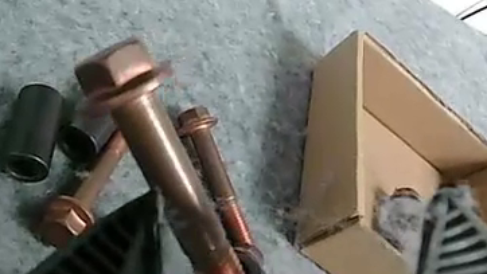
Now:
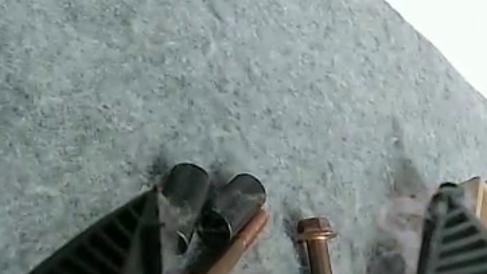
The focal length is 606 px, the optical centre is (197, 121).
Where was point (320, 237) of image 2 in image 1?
[201, 125]
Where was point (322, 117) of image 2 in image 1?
[187, 8]
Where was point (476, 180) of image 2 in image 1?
[355, 35]
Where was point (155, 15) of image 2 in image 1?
out of view
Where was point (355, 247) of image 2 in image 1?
[246, 129]
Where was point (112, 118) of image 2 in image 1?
out of view
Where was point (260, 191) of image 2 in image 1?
hidden
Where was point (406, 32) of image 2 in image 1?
out of view
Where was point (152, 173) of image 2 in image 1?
out of view
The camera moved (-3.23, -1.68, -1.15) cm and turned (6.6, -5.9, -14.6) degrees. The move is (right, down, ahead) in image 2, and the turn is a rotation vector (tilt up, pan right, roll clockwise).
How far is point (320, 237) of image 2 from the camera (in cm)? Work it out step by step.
Match in image 1: (201, 125)
Lens distortion: small
With the camera's turn undone = (201, 125) rotated by (-6.6, 5.9, 14.6) degrees = (253, 204)
Shift in x = 253 − 320 = -67 px
Pixels from centre = 253 − 197 = 56 px
Depth = (focal length × move right − pixels from centre × move ahead) ÷ shift = (606 × (-3.23) − 56 × (-1.15)) ÷ (-67) = (-1957.38 − (-64.4)) ÷ (-67) = -1892.98 ÷ (-67) = 28.3 cm
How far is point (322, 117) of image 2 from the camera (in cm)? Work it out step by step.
Match in image 1: (187, 8)
Lens distortion: small
With the camera's turn undone = (187, 8) rotated by (-6.6, 5.9, 14.6) degrees = (268, 87)
Shift in x = 268 − 322 = -54 px
Pixels from centre = 268 − 197 = 71 px
Depth = (focal length × move right − pixels from centre × move ahead) ÷ shift = (606 × (-3.23) − 71 × (-1.15)) ÷ (-54) = (-1957.38 − (-81.65)) ÷ (-54) = -1875.73 ÷ (-54) = 34.7 cm
